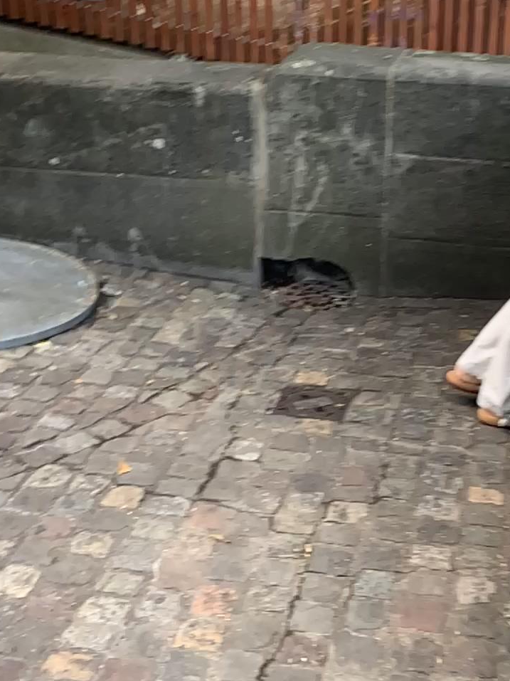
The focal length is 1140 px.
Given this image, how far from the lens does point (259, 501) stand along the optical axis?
2760mm

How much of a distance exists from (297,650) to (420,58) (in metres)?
2.31

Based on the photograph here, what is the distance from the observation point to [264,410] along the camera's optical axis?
10.5 feet

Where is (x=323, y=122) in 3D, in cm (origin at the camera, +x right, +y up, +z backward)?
(24, 76, -393)

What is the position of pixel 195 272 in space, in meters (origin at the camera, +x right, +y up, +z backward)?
(-0.22, 0.25, -4.24)

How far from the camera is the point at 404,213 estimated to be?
3.98m

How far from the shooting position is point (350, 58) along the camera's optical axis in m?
3.90

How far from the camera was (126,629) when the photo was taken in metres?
2.31

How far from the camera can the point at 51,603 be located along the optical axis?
2.39 metres

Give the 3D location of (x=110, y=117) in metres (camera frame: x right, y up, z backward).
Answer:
(-0.52, 0.80, -4.08)

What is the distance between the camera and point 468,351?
322 cm

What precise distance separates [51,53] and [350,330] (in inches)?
60.4

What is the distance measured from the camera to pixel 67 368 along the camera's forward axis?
3457 mm

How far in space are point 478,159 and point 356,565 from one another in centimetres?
182

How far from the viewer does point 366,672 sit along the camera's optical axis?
86.0 inches
